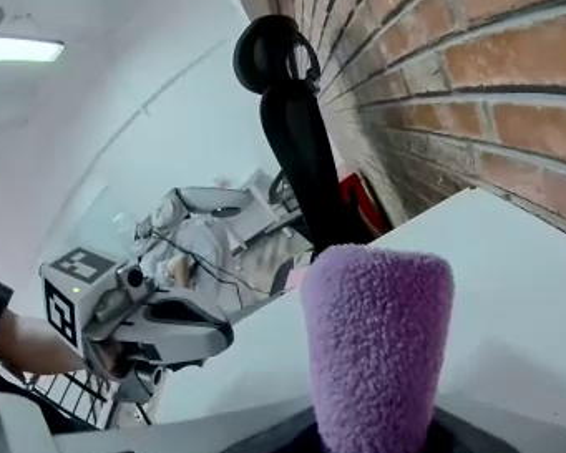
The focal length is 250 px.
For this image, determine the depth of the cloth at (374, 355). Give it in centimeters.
around 5.1 centimetres

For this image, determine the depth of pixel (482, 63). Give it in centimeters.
around 16.1 centimetres

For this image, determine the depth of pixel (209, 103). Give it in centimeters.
around 291.5 centimetres

